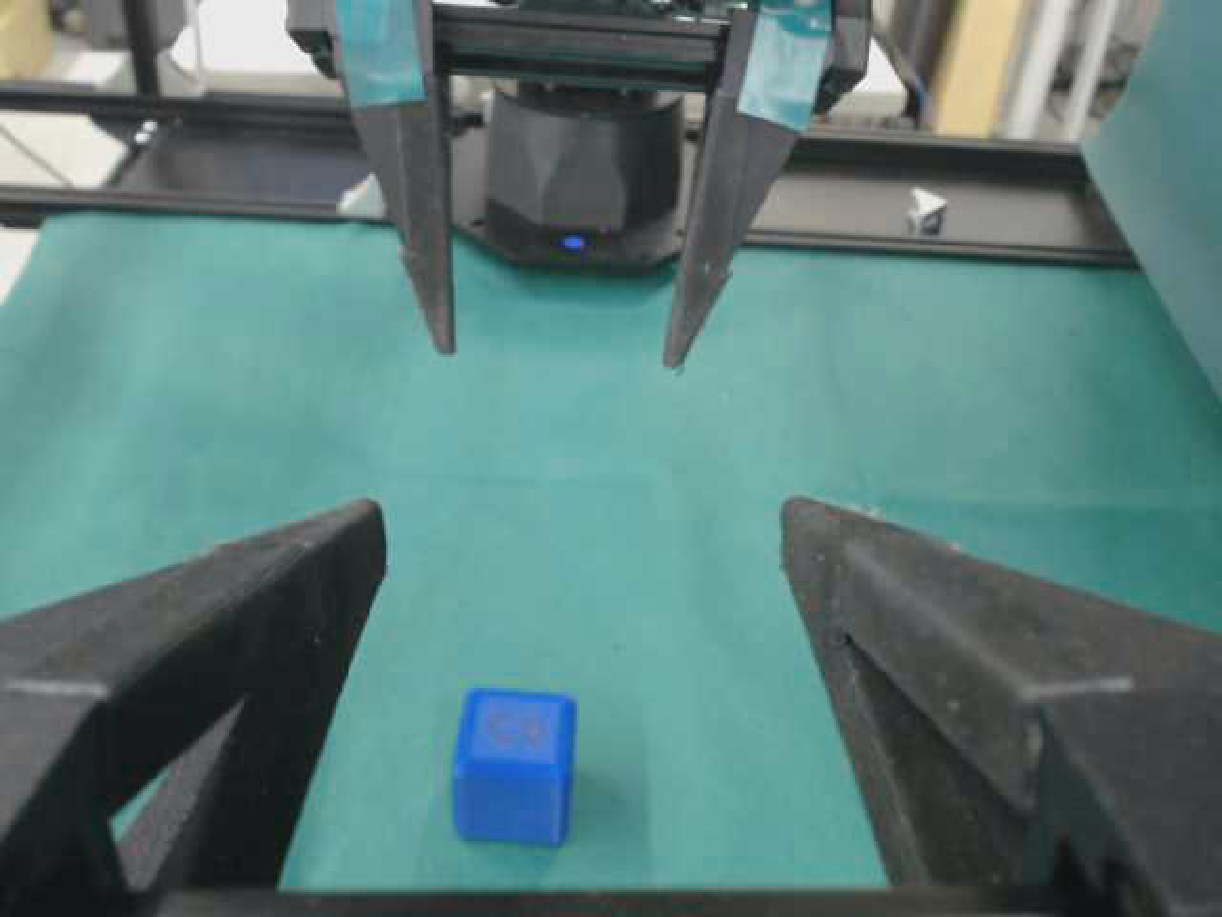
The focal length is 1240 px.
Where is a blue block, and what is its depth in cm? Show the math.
Location: (516, 736)
Edge pixels: (507, 842), (518, 691)
Size in the image = sqrt((518 - 507)^2 + (842 - 691)^2) = 151 px
Real size: about 5.3 cm
Depth = focal length * real size / size in the image = 1240 * 5.3 / 151 = 43.5 cm
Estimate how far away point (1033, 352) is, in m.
0.704
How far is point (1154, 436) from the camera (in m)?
0.654
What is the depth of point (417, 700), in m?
0.475
